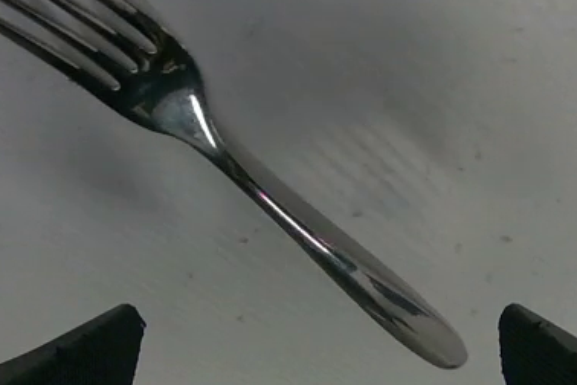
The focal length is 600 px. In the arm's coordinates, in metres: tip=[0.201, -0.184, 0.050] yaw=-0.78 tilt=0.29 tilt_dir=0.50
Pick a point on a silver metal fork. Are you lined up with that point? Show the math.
Silver metal fork: at (142, 75)
Spot straight below the gripper: (303, 248)
Offset right in the picture ≈ -0.039 m
Offset up in the picture ≈ 0.057 m
Picture right, in the arm's axes = (cos(yaw), sin(yaw)) = (cos(-0.78), sin(-0.78)) = (0.711, -0.703)
Picture up, in the arm's axes = (-sin(yaw), cos(yaw)) = (0.703, 0.711)
Move = offset right × picture right + offset up × picture up = -0.039 × (0.711, -0.703) + 0.057 × (0.703, 0.711) = (0.012, 0.068) m
Target = tip + move = (0.201, -0.184) + (0.012, 0.068) = (0.213, -0.116) m
Length of the move = √(0.012² + 0.068²) = 0.069 m
Lined up (within 0.02 m)? 0.069 ≥ 0.02, so no
